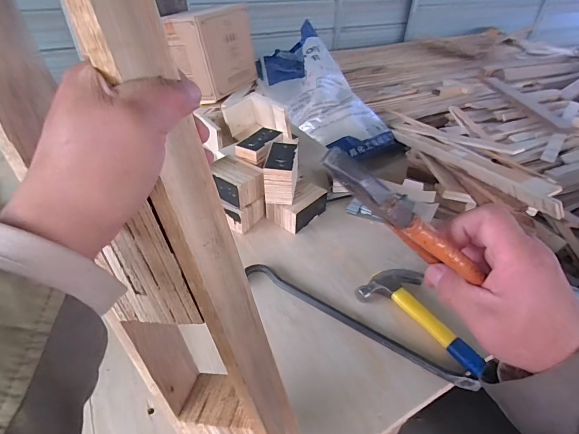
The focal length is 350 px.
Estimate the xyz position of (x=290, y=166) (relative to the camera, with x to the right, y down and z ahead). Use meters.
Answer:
(0.003, -0.108, 0.751)

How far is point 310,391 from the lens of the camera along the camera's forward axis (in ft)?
1.755

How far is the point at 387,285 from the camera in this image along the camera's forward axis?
66.3 centimetres

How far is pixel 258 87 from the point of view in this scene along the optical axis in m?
1.811

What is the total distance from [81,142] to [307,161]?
0.951 metres

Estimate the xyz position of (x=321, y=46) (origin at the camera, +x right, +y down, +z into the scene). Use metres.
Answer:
(0.158, -0.837, 1.739)

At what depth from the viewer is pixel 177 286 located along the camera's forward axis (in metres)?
0.271

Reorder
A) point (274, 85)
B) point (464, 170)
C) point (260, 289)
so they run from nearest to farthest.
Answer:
point (260, 289), point (464, 170), point (274, 85)

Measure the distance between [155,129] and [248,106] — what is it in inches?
38.54

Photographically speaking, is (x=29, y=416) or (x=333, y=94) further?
(x=333, y=94)

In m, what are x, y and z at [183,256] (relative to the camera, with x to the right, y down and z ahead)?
(-0.076, 0.029, 0.253)

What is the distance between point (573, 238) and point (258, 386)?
4.535 ft

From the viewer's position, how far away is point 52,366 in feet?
0.526

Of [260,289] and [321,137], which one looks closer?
[260,289]

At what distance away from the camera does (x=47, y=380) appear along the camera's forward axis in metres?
0.157

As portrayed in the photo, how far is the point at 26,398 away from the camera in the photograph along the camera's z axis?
0.148 metres

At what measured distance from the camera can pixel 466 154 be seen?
1184 mm

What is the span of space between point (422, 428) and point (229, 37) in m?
1.698

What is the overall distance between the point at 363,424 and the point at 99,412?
38.4 centimetres

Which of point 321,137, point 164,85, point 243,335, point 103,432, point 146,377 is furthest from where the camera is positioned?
point 321,137

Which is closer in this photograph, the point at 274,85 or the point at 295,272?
the point at 295,272

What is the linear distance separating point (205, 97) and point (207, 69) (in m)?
0.121

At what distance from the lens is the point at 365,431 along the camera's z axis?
0.488 meters
